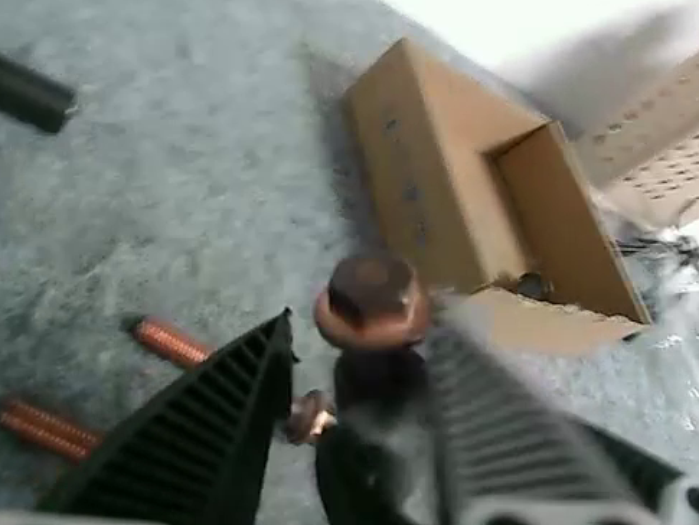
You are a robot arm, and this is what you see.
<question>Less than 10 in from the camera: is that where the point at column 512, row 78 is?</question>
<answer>No.</answer>
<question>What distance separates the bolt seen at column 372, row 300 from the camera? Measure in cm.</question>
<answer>10.8 cm.</answer>
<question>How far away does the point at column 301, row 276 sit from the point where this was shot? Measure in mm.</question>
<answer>274 mm.</answer>
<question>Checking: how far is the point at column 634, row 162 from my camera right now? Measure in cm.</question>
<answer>59.8 cm.</answer>
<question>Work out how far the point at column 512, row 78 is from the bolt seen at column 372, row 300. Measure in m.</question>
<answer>0.542 m.</answer>
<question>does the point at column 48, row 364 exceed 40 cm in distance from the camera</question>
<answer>No.</answer>
